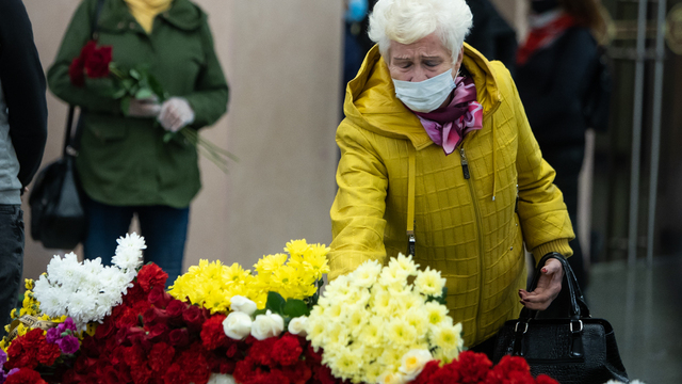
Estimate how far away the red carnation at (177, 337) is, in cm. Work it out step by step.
Edges: (169, 337), (189, 337)
Actual size ≈ 3.9 cm
Size in pixels = 189 − 169 = 20 px
Focal length ≈ 3270 px
Depth = focal length × actual size ÷ size in pixels = 3270 × 3.9 ÷ 20 = 637.6 cm
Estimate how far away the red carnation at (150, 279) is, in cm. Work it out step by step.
Edges: (136, 276), (168, 276)
Actual size ≈ 6.3 cm
Size in pixels = 168 − 136 = 32 px
Depth = focal length × actual size ÷ size in pixels = 3270 × 6.3 ÷ 32 = 643.8 cm
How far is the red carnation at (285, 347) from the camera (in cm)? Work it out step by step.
Edges: (286, 333), (286, 366)
Actual size ≈ 6.4 cm
Size in pixels = 366 − 333 = 33 px
Depth = focal length × actual size ÷ size in pixels = 3270 × 6.4 ÷ 33 = 634.2 cm
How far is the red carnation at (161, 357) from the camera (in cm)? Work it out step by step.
Edges: (167, 343), (153, 370)
Actual size ≈ 6.0 cm
Size in pixels = √((167 − 153)² + (370 − 343)²) = 30 px
Depth = focal length × actual size ÷ size in pixels = 3270 × 6.0 ÷ 30 = 654.0 cm
